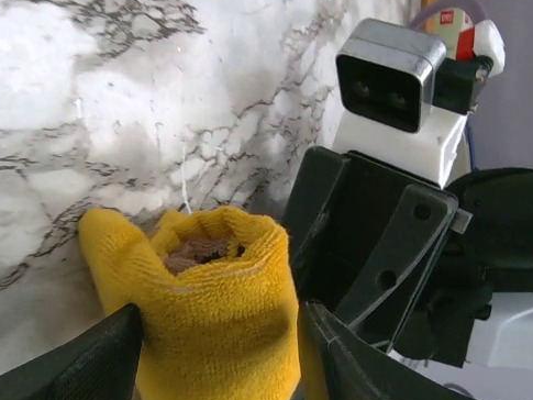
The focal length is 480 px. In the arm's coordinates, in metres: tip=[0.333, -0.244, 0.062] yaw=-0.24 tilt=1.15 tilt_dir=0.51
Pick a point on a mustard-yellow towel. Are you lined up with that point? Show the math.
Mustard-yellow towel: at (219, 355)
Spot straight below the gripper: (218, 313)
Gap right in the picture ~ -0.004 m
Gap up in the picture ~ -0.011 m
Picture right, in the arm's axes = (cos(yaw), sin(yaw)) = (cos(-0.24), sin(-0.24)) = (0.971, -0.238)
Picture up, in the arm's axes = (-sin(yaw), cos(yaw)) = (0.238, 0.971)
Move = gap right * picture right + gap up * picture up = -0.004 * (0.971, -0.238) + (-0.011) * (0.238, 0.971) = (-0.007, -0.010) m
New position = tip + move = (0.333, -0.244) + (-0.007, -0.010) = (0.326, -0.254) m
Distance to move = sqrt((-0.007)**2 + (-0.010)**2) = 0.012 m
Lined up (within 0.02 m)? 0.012 < 0.02, so yes
